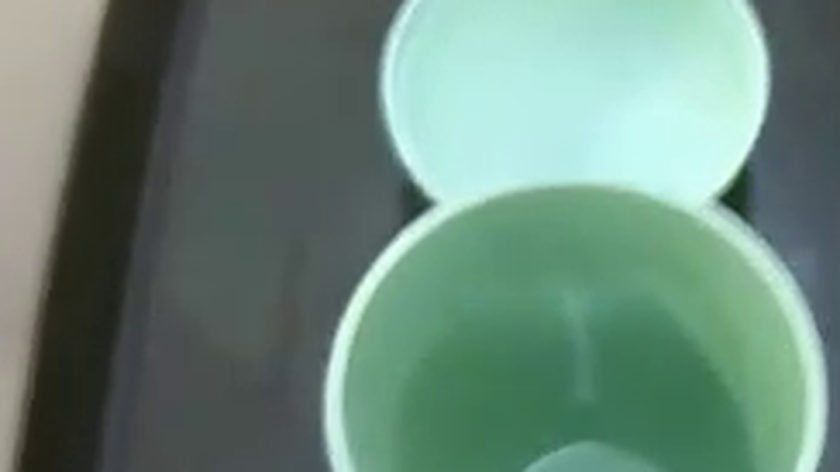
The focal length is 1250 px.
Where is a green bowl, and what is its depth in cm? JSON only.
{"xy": [576, 46], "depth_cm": 40.3}
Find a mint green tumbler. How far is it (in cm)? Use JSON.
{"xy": [576, 373], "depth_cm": 31.7}
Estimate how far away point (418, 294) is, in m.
0.240
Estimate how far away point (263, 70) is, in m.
0.430
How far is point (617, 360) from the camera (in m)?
0.305
